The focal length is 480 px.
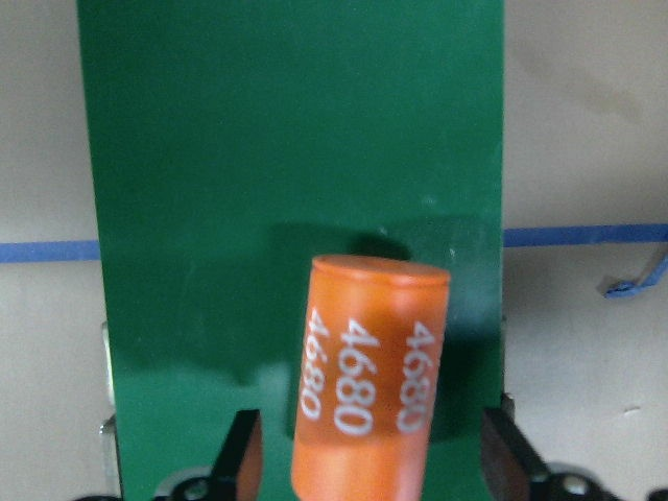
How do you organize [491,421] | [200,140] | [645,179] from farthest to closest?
[645,179] > [200,140] > [491,421]

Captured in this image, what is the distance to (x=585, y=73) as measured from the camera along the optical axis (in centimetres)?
25.3

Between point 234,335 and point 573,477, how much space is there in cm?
11.9

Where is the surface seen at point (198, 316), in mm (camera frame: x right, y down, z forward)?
(-52, 25, 179)

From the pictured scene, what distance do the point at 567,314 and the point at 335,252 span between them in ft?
0.524

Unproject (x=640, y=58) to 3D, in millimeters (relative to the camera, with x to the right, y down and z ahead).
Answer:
(160, -101, 254)

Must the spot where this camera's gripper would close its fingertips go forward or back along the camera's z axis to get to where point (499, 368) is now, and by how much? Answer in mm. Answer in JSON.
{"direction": "forward", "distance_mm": 30}

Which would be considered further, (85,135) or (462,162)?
(85,135)

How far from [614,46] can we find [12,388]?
36.2 cm

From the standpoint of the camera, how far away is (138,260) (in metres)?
0.174

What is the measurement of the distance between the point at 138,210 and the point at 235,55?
0.211 ft

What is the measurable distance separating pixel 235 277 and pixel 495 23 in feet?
0.432

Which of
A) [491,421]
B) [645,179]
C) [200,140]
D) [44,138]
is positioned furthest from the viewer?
[645,179]

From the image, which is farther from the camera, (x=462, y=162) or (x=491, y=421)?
(x=462, y=162)

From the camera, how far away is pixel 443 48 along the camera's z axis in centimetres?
17.4

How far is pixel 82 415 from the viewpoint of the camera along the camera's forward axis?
25.5cm

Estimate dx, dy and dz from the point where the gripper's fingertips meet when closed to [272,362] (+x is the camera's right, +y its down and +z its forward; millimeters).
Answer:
(-37, -16, 23)

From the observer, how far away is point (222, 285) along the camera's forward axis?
17.8 centimetres

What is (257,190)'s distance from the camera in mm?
175

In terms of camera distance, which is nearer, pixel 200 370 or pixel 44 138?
pixel 200 370

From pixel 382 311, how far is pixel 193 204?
80 millimetres

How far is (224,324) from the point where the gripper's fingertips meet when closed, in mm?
65

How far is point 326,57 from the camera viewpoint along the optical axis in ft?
0.561

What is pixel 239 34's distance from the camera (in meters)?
0.168

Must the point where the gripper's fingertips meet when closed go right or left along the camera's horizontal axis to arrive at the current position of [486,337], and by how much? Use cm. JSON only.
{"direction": "right", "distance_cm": 4.6}

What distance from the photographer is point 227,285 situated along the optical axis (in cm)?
17.8

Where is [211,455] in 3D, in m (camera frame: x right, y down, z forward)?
(-0.049, 0.080, 0.187)
